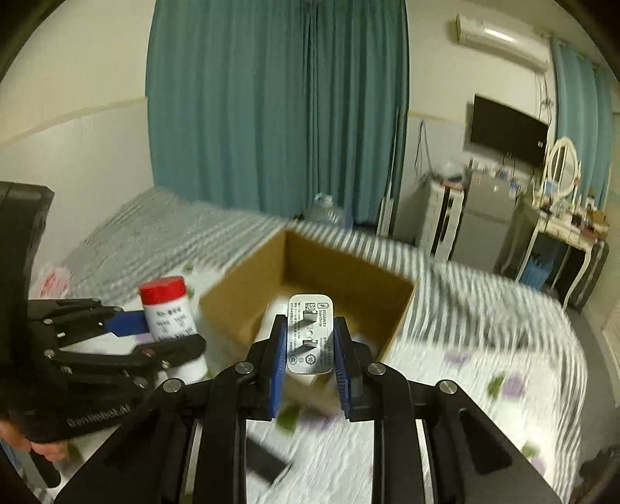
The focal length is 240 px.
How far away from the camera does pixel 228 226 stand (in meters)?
0.592

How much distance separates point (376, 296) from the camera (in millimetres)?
349

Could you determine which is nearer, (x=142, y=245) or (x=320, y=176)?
(x=142, y=245)

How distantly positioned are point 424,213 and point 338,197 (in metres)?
0.922

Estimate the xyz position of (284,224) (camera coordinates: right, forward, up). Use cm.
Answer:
(-6.6, 61.6, 9.3)

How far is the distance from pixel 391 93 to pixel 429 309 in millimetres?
1989

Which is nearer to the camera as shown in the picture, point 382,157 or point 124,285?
point 124,285

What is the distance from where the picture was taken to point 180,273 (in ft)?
1.418

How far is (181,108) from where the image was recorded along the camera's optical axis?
885 millimetres

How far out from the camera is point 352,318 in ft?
1.200

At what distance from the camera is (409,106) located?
156.3 cm

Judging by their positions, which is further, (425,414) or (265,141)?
(265,141)

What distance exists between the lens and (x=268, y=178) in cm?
170.7

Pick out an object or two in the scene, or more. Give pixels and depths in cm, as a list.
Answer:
- small white charger (311, 333): 10.8 cm

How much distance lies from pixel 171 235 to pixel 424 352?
61.7 centimetres

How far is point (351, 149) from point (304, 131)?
476 millimetres

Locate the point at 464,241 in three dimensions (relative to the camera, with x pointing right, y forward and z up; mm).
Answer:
(1145, 1495, 139)

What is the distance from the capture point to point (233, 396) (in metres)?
0.062
